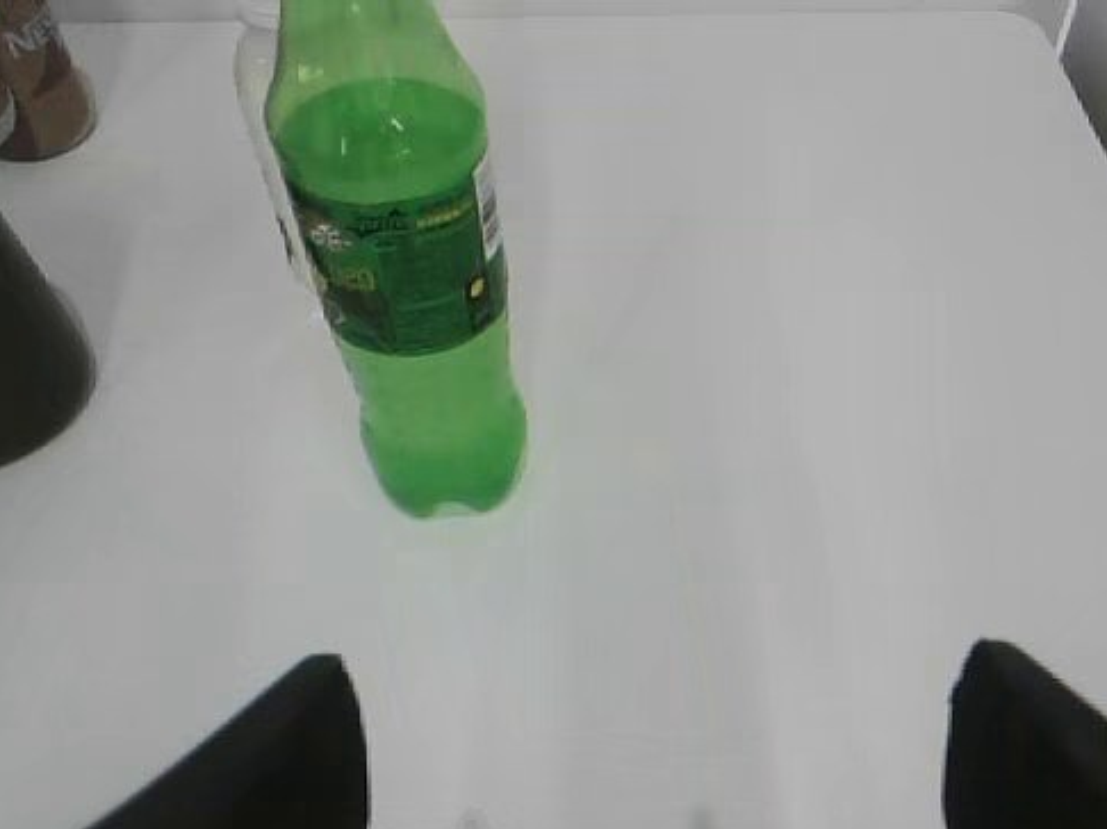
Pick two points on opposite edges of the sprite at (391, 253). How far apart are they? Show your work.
Real size ≈ 5.6 cm
Edges: (308, 278), (500, 222)
Apparent size = √((500 - 308)² + (278 - 222)²) = 200 px
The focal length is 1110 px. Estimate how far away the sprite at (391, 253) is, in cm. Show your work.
Distance from the camera = focal length · real size / apparent size = 1110 · 5.6 / 200 = 31.1 cm
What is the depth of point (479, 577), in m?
0.40
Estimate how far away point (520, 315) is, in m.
0.49
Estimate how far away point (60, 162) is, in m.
0.56
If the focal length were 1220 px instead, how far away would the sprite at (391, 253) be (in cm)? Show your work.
Distance from the camera = focal length · real size / apparent size = 1220 · 5.6 / 200 = 34.2 cm
